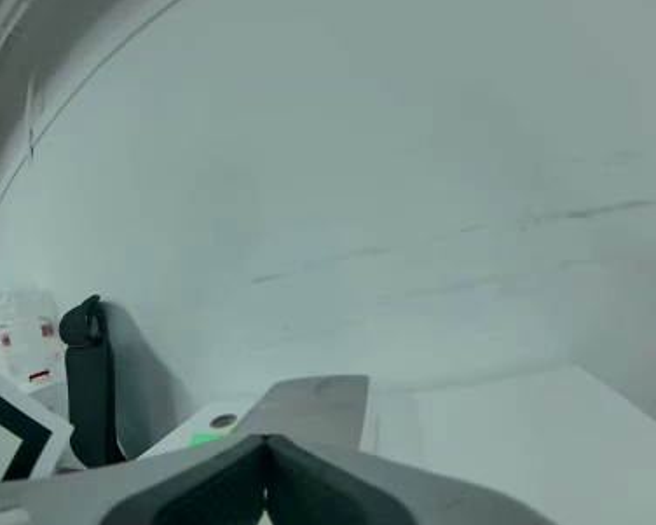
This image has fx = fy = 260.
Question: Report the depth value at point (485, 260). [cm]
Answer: roughly 52.3 centimetres

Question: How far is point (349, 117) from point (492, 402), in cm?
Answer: roughly 63.7 centimetres

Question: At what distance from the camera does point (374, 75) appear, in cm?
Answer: roughly 56.0 centimetres

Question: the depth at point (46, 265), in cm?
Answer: roughly 81.6 centimetres

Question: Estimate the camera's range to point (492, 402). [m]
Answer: roughly 0.426 metres

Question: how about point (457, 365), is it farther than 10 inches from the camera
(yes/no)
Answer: yes

